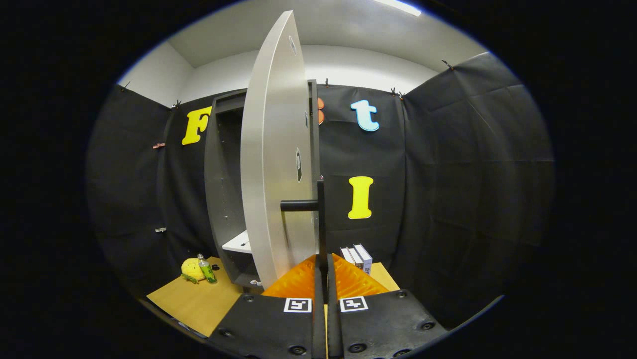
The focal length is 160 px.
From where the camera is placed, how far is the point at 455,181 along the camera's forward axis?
0.64m

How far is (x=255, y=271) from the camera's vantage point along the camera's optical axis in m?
0.59

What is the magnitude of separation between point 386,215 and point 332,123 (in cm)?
78.1

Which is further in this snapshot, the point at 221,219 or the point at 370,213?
the point at 370,213

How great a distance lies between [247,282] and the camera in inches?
19.91

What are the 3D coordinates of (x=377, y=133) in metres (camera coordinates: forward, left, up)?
(1.000, -0.373, 0.400)

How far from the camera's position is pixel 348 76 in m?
1.03

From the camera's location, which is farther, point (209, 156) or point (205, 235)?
point (205, 235)

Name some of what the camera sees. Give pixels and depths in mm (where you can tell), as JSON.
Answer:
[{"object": "pale grey cabinet door", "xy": [273, 149]}, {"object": "bright white ceiling light strip", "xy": [397, 6]}, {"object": "shoe cabinet", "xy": [224, 190], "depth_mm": 528}, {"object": "table", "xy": [198, 299]}]

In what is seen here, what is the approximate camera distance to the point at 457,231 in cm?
59.5

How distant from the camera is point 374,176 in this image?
1011 millimetres

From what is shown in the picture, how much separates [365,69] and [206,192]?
1.55 metres

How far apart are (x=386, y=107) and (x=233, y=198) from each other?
3.868 feet

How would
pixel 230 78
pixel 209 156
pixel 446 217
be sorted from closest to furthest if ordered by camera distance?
pixel 209 156 < pixel 446 217 < pixel 230 78

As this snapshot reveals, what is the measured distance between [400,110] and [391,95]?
0.17 meters

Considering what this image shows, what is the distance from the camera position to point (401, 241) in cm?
104.5

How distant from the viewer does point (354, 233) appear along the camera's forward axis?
40.36 inches

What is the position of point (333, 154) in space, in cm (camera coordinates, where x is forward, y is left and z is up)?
(98.8, -7.3, 22.0)
